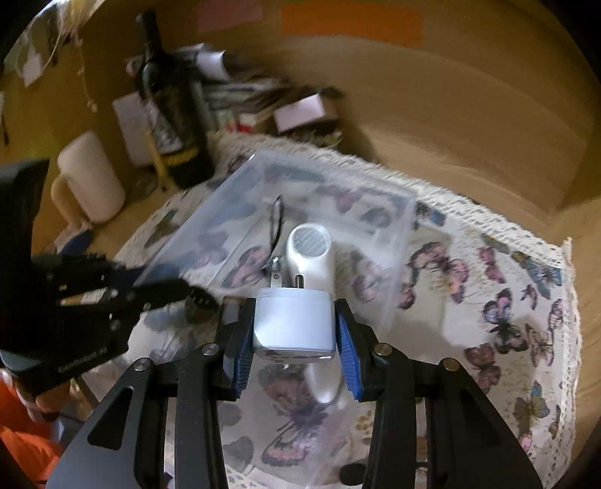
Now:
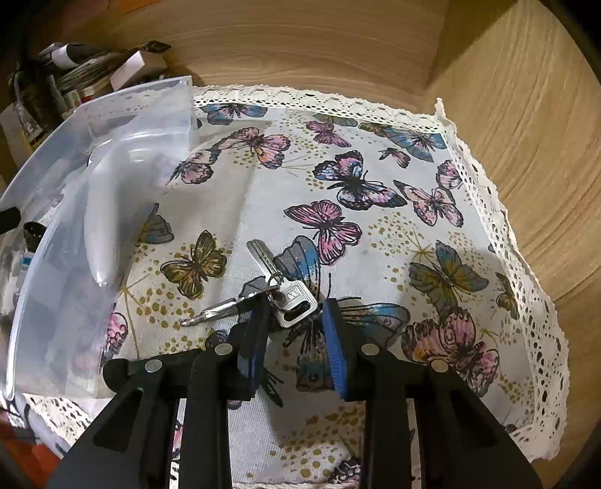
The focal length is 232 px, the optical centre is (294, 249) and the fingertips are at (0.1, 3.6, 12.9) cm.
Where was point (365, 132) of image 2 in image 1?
[514, 263]
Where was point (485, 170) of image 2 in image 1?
[581, 322]
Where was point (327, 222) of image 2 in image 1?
[485, 365]
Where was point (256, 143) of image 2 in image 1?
[445, 268]
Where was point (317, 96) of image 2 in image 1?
[486, 214]
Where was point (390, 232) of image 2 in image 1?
[514, 373]
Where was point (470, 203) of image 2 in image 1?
[562, 344]
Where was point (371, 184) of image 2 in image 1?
[513, 329]
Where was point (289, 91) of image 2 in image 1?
[465, 203]
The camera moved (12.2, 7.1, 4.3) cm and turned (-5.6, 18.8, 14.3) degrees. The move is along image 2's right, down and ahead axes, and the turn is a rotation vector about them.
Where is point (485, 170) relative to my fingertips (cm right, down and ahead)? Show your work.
Match in image 1: (581, 322)
Lens distortion: too large to triangulate
Depth by eye ≈ 16.6 cm
Right of the camera ≈ 19.5 cm
Down from the camera ≈ -8.0 cm
Offset = (right, down, depth) - fingertips = (19.5, -8.0, 16.6) - (0.1, 3.6, 12.9) = (19.4, -11.6, 3.7) cm
If I closed now, would that point be between the fingertips? no
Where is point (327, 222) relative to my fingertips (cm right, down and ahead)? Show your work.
Match in image 1: (485, 365)
Lens distortion: too large to triangulate
Depth by eye ≈ 16.3 cm
Right of the camera = (x - centre x) × depth / focal length = (327 - 294) × 16.3 / 232 = 2.3 cm
Down from the camera = (y - centre y) × depth / focal length = (222 - 249) × 16.3 / 232 = -1.9 cm
Offset = (right, down, depth) - fingertips = (2.3, -1.9, 16.3) - (0.1, 3.6, 12.9) = (2.2, -5.5, 3.4) cm
If I closed now, would that point be between the fingertips? no
